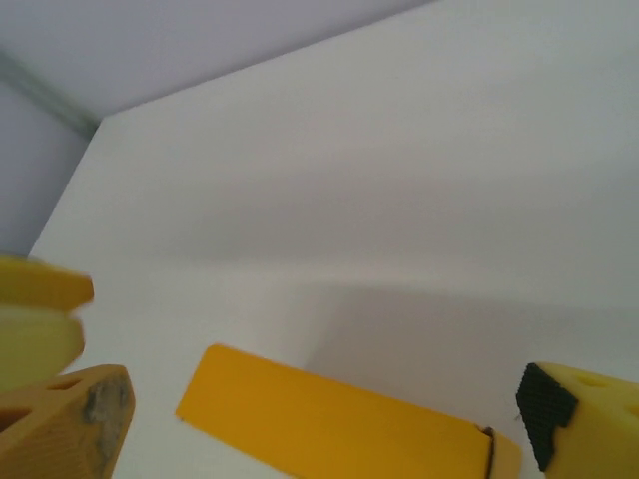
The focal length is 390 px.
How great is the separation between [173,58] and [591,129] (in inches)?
21.38

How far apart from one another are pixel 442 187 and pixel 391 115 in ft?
0.35

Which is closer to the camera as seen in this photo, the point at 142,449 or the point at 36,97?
the point at 142,449

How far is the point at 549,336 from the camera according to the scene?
232 millimetres

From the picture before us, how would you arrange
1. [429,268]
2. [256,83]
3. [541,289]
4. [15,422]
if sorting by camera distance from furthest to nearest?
1. [256,83]
2. [429,268]
3. [541,289]
4. [15,422]

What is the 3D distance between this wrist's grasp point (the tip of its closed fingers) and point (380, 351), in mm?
193

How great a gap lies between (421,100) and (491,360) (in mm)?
247

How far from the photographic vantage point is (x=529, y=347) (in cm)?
23.4

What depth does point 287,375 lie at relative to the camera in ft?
0.63

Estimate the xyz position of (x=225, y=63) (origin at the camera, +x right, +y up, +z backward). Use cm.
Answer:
(-14.2, 25.8, -57.0)

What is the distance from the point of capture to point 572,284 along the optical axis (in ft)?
0.78

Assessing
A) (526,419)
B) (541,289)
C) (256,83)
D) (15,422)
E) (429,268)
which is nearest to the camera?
(15,422)

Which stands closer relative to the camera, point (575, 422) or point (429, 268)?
point (575, 422)

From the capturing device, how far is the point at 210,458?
30.0 centimetres

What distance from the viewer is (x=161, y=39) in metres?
0.55

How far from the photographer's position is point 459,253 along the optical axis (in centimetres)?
28.3

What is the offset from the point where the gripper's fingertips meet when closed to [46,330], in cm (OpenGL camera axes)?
(-11.6, -0.3, -6.7)

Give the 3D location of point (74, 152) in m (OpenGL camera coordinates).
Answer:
(-0.463, 0.162, -0.723)

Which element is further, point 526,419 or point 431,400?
point 431,400

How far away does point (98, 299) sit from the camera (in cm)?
47.1

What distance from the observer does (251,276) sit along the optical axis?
14.53 inches

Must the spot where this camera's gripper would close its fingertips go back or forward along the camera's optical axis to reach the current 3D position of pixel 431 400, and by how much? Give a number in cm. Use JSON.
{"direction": "forward", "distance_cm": 15.3}

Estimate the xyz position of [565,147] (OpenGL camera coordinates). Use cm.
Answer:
(17.8, 6.7, -28.2)

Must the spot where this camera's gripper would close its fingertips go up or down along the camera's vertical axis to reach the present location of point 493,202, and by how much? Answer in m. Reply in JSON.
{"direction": "up", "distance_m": 0.063}

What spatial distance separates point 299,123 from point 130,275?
0.880 ft

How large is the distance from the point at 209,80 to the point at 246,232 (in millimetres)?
329

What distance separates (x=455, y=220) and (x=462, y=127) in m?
0.09
